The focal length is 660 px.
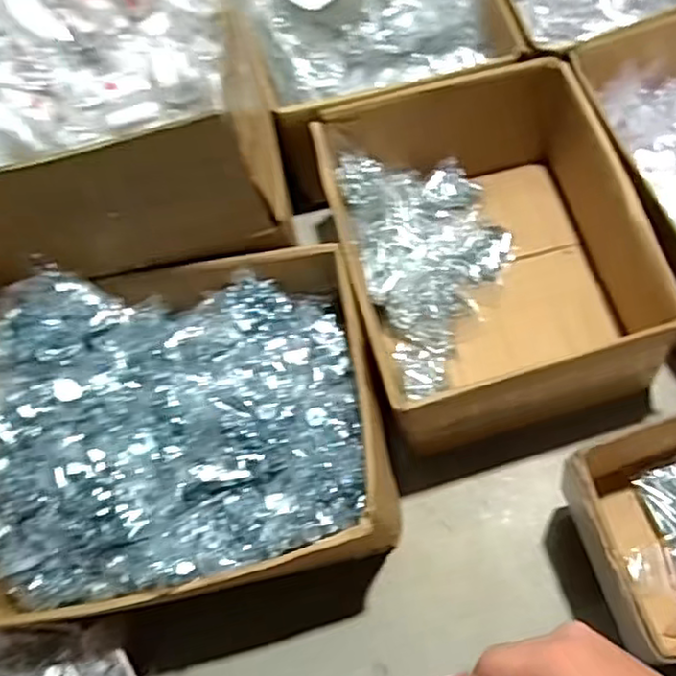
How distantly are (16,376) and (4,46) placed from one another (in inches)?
9.46

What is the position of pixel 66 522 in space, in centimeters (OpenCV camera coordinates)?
(-18.9, 13.8, 51.8)

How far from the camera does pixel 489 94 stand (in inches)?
27.55

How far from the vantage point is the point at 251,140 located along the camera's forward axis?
0.590 meters

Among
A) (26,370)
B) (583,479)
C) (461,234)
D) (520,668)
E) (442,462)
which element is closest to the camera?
(520,668)

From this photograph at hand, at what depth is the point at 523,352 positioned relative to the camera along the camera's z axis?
0.652 metres

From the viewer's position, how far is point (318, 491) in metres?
0.506

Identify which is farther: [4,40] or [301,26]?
[301,26]

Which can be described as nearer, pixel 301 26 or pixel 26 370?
pixel 26 370

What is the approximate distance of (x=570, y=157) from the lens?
0.678m

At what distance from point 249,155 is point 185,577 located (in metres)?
0.330

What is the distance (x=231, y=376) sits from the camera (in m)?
0.571

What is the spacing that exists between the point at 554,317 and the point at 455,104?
0.242 m

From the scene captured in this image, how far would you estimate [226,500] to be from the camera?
0.548 meters

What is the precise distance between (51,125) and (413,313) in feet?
1.022

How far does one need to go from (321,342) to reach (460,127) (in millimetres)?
299

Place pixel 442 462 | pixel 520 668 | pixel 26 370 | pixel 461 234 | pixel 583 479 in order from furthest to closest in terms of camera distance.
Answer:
pixel 461 234, pixel 442 462, pixel 26 370, pixel 583 479, pixel 520 668

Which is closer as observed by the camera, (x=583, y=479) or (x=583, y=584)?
(x=583, y=479)

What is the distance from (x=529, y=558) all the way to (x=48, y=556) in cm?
38.3

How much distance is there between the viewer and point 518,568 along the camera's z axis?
55.7cm

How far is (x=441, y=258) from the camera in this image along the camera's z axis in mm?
697

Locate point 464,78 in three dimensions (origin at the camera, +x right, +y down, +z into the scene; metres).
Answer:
(0.134, -0.253, 0.691)

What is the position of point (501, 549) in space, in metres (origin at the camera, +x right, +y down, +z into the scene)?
(0.149, 0.194, 0.567)
